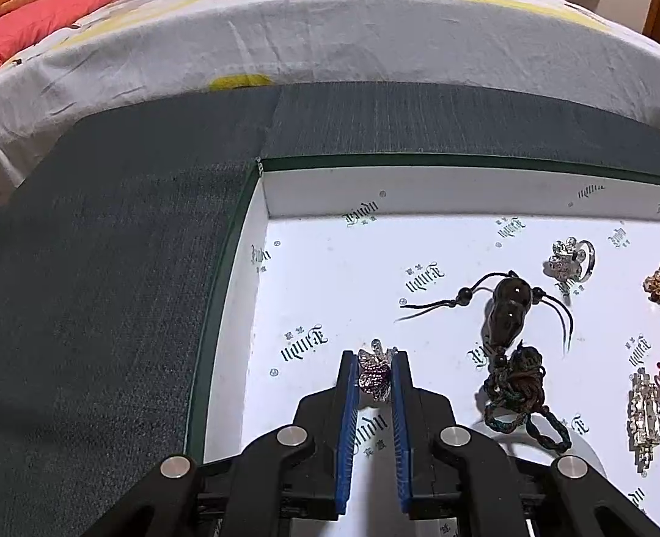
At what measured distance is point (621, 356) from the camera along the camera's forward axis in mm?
126

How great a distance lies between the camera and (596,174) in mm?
163

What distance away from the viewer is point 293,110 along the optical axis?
12.40 inches

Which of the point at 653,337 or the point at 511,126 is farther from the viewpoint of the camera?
the point at 511,126

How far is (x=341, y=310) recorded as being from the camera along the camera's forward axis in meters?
0.153

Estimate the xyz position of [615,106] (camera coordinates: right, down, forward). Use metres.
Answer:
(0.335, -0.199, 0.325)

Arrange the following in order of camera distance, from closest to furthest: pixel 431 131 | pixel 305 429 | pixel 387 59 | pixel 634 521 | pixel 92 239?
1. pixel 634 521
2. pixel 305 429
3. pixel 92 239
4. pixel 431 131
5. pixel 387 59

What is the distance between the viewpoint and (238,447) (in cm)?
11.7

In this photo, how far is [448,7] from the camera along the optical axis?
0.312m

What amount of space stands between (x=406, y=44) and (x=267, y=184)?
275 millimetres

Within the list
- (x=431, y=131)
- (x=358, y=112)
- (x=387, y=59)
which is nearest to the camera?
(x=431, y=131)

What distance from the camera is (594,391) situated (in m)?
0.118

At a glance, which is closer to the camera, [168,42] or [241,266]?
[241,266]

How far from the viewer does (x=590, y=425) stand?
110 millimetres

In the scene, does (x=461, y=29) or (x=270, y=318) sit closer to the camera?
(x=270, y=318)

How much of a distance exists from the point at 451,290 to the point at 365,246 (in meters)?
0.044

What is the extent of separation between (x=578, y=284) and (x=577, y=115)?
0.867ft

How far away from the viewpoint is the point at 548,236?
0.565ft

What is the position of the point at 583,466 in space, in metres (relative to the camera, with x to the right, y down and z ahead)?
(0.051, 0.042, 0.057)

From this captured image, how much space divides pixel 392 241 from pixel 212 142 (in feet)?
0.618

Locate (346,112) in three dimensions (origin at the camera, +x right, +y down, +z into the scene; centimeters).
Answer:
(1.2, -13.3, 30.3)

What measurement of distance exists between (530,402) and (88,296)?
0.668ft

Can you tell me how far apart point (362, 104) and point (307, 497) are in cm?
31.4
